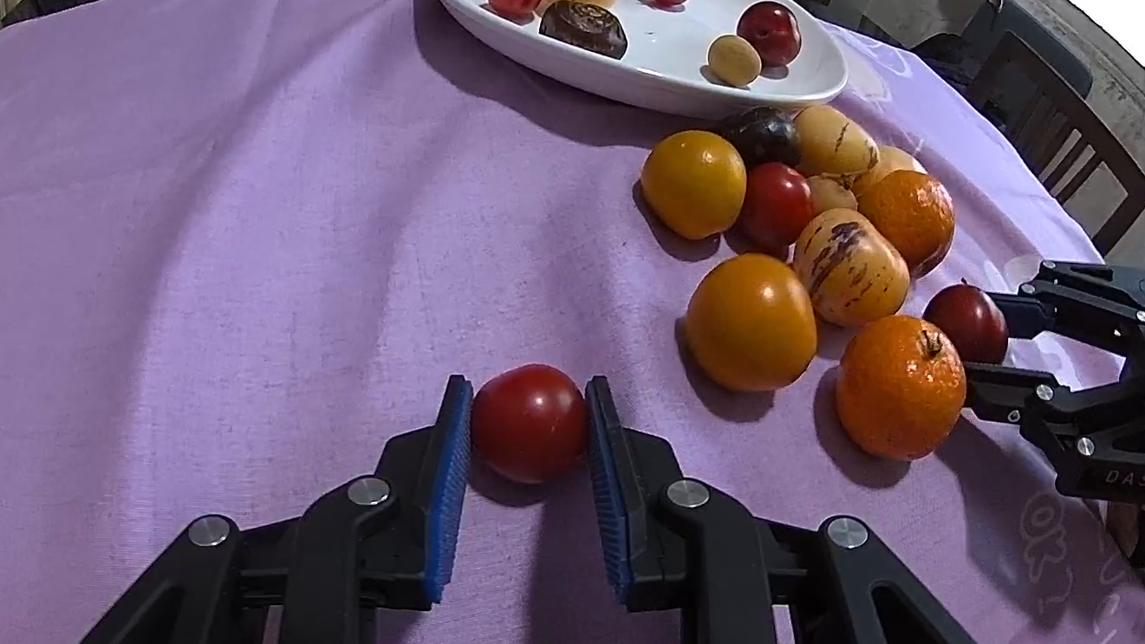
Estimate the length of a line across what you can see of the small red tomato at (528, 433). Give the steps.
True size ≈ 2.8 cm
Endpoints: (528, 363), (528, 484)
Apparent size = 484 - 363 = 121 px
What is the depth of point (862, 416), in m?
0.13
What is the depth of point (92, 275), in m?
0.14
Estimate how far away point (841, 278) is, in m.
0.15
